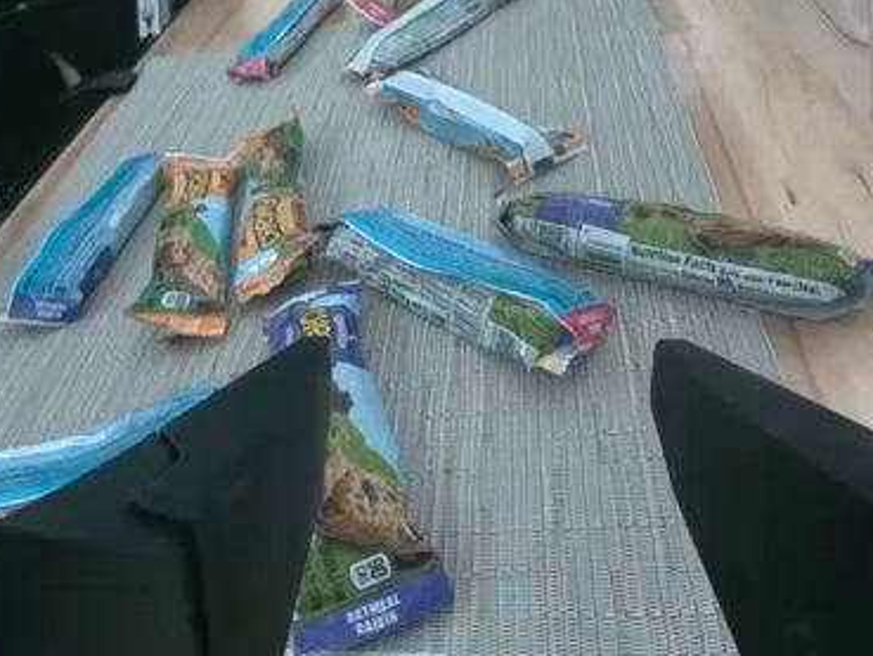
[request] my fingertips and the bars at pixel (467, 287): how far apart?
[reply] approx. 0.169 m
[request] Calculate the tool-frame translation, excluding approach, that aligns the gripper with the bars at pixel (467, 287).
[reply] 0.007 m to the right / 0.060 m down
